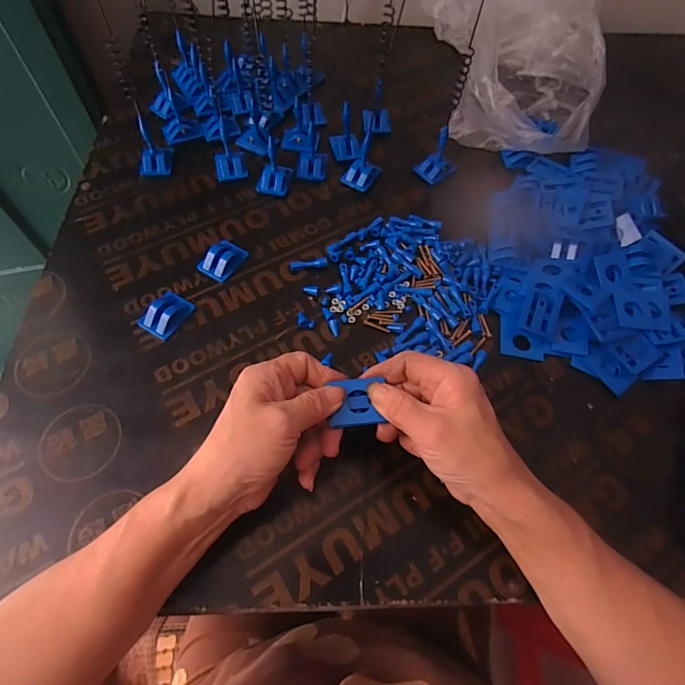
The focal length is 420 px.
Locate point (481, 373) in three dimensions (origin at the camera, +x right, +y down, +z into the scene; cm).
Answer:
(12.9, 2.8, 39.1)

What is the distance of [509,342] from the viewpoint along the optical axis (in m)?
0.409

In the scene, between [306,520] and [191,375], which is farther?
[191,375]

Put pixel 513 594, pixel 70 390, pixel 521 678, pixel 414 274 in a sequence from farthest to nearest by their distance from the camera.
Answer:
1. pixel 521 678
2. pixel 414 274
3. pixel 70 390
4. pixel 513 594

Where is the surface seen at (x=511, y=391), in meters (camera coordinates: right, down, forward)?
(0.153, 0.045, 0.384)

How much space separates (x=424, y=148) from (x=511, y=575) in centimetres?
48.0

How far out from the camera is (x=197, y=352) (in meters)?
0.388

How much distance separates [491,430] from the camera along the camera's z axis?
26.9 centimetres

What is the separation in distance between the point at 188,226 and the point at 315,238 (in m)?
0.137

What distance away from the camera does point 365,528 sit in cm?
32.5

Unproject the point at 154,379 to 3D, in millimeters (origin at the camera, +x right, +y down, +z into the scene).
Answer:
(-166, 33, 374)

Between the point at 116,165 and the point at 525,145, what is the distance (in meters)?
0.475

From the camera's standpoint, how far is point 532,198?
19.29 inches

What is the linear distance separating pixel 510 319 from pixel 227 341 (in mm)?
275

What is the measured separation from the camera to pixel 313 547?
317mm

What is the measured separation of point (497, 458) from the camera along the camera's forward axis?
0.854 feet

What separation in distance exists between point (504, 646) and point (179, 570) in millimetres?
836

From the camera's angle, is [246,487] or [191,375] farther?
[191,375]

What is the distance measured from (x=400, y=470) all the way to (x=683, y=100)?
2.242 ft

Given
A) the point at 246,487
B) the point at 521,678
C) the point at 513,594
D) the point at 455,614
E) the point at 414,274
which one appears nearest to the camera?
the point at 246,487

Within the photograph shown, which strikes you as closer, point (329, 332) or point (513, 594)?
point (513, 594)

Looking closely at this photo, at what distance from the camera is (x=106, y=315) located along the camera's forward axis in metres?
0.402

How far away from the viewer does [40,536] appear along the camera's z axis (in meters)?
0.312
